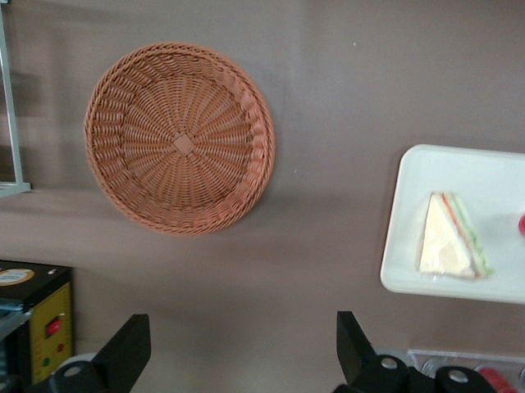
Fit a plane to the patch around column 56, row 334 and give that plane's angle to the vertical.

1 deg

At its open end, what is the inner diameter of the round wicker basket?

27.6 cm

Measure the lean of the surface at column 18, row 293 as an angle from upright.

4 deg

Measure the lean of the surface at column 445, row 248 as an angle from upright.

89 deg

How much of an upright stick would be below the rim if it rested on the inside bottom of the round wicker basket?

4.3 cm

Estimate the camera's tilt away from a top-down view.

11 deg

